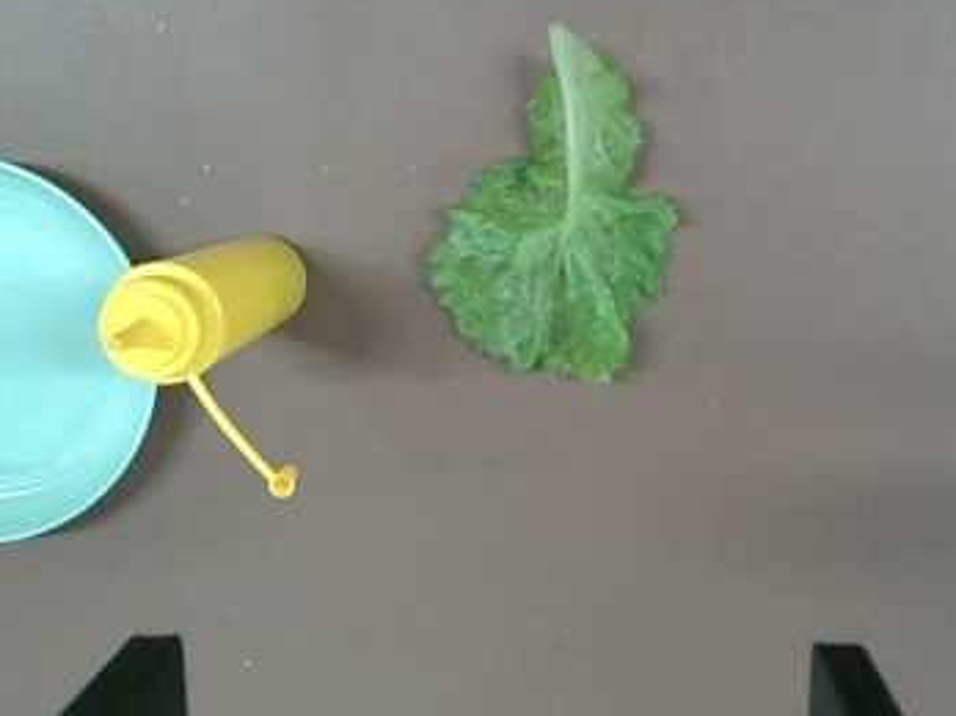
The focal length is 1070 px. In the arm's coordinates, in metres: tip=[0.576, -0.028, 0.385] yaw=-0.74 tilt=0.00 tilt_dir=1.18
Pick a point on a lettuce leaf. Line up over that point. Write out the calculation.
Lettuce leaf: at (549, 260)
Spot straight below the gripper: (549, 315)
Error right in the picture ≈ 0.000 m
Error up in the picture ≈ 0.028 m
Picture right, in the arm's axes = (cos(yaw), sin(yaw)) = (cos(-0.74), sin(-0.74)) = (0.738, -0.674)
Picture up, in the arm's axes = (-sin(yaw), cos(yaw)) = (0.674, 0.738)
Move = error right × picture right + error up × picture up = 0.000 × (0.738, -0.674) + 0.028 × (0.674, 0.738) = (0.019, 0.021) m
New position = tip + move = (0.576, -0.028) + (0.019, 0.021) = (0.595, -0.007) m
Length of the move = √(0.019² + 0.021²) = 0.028 m
Lined up before the move (within 0.02 m)? 0.028 ≥ 0.02, so no
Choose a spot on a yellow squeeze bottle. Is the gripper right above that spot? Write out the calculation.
Yellow squeeze bottle: at (188, 309)
Spot straight below the gripper: (549, 315)
Error right in the picture ≈ -0.132 m
Error up in the picture ≈ 0.024 m
Picture right, in the arm's axes = (cos(yaw), sin(yaw)) = (cos(-0.74), sin(-0.74)) = (0.738, -0.674)
Picture up, in the arm's axes = (-sin(yaw), cos(yaw)) = (0.674, 0.738)
Move = error right × picture right + error up × picture up = -0.132 × (0.738, -0.674) + 0.024 × (0.674, 0.738) = (-0.081, 0.107) m
New position = tip + move = (0.576, -0.028) + (-0.081, 0.107) = (0.495, 0.079) m
Length of the move = √((-0.081)² + 0.107²) = 0.134 m
Lined up (within 0.02 m)? 0.134 ≥ 0.02, so no
